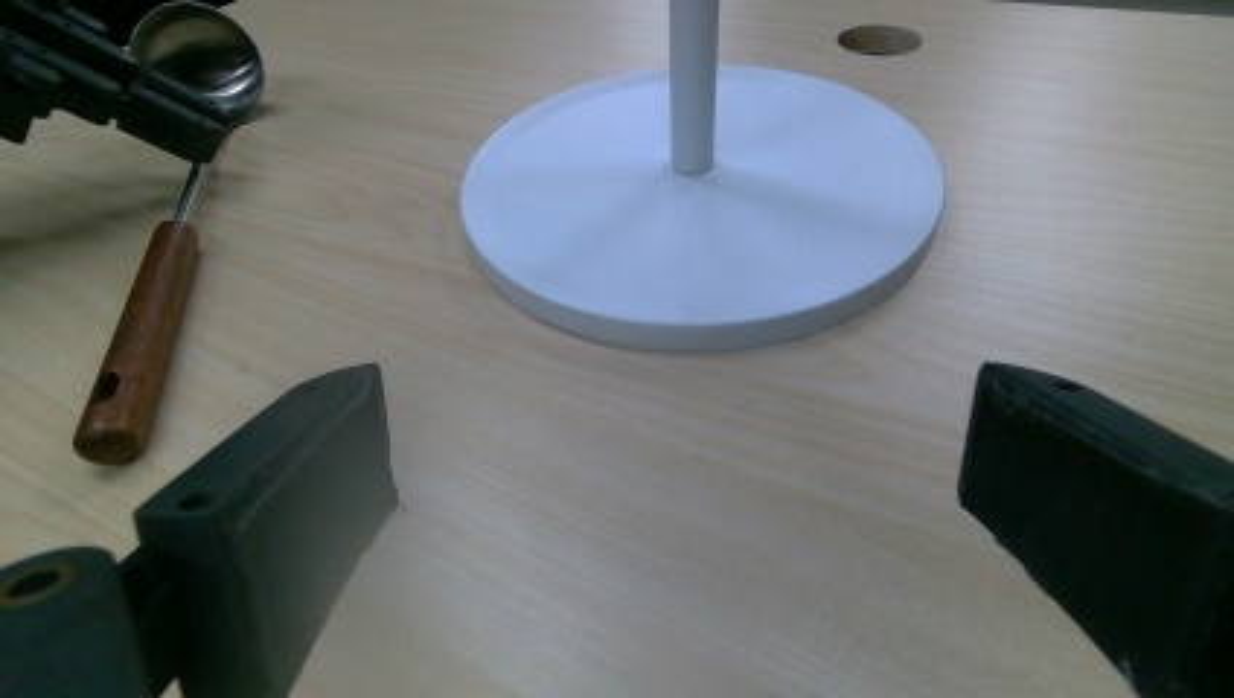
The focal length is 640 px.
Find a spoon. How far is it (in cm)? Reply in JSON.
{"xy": [190, 42], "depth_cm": 37.5}
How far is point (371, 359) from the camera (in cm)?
22.9
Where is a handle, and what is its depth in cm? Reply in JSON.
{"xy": [117, 417], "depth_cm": 20.1}
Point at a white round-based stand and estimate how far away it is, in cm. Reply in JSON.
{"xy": [714, 234], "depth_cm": 24.4}
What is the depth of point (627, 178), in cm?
27.8
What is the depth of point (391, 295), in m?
0.25
